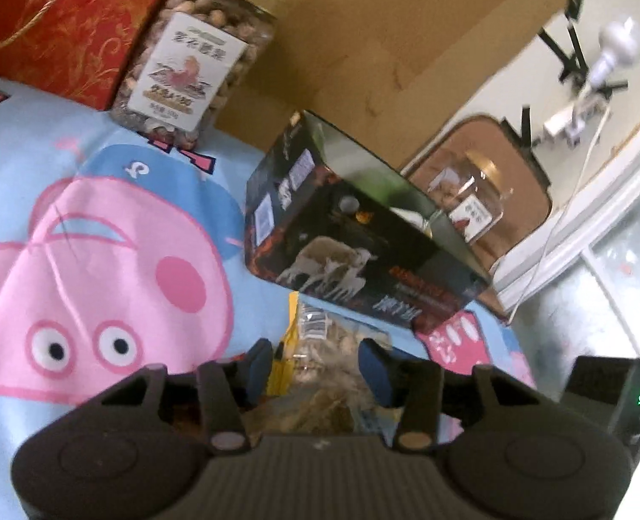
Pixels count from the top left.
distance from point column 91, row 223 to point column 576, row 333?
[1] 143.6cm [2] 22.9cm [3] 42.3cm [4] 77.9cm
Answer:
4
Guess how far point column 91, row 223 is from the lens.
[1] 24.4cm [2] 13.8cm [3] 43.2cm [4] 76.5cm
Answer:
2
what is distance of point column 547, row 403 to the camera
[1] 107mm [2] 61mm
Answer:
2
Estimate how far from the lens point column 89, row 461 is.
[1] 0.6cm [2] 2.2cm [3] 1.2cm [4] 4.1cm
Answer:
4
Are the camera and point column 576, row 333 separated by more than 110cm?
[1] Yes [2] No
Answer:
2
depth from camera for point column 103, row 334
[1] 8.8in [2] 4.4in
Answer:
2
